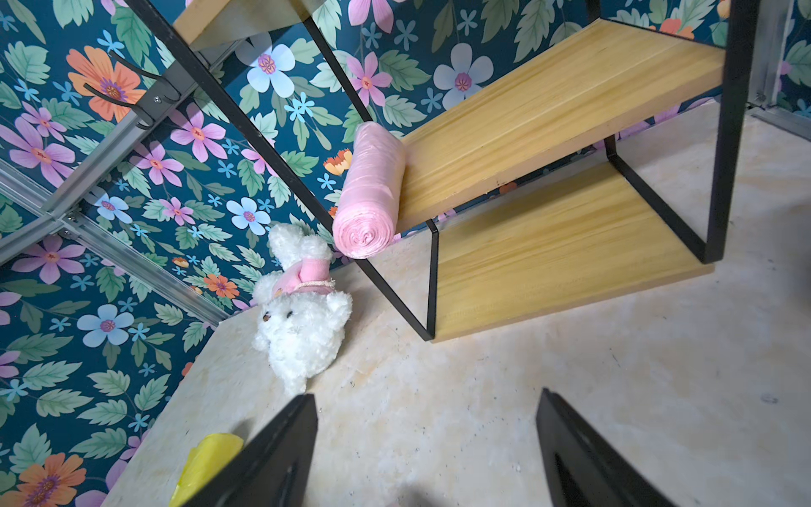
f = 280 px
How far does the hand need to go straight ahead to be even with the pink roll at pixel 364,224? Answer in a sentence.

The approach depth from the fingertips to the pink roll at pixel 364,224 is about 129 millimetres.

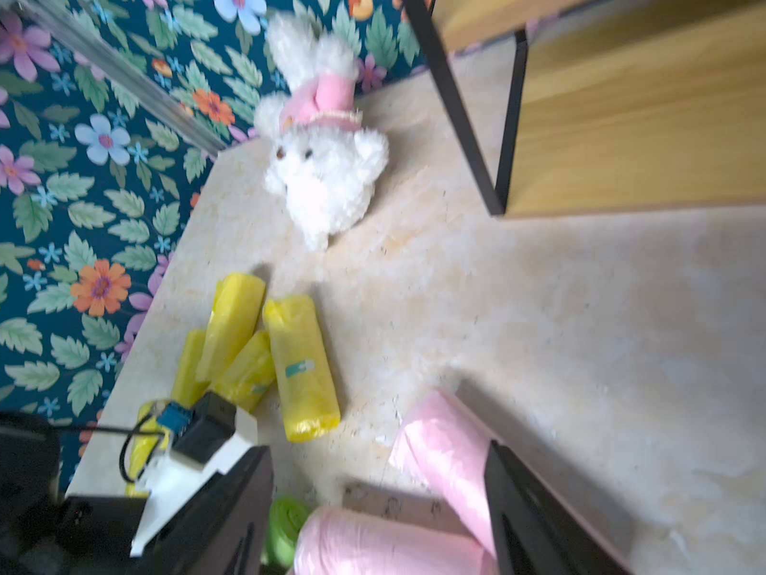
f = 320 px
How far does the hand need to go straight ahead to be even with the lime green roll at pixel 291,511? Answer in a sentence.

The approach depth from the fingertips to the lime green roll at pixel 291,511 is about 102 millimetres.

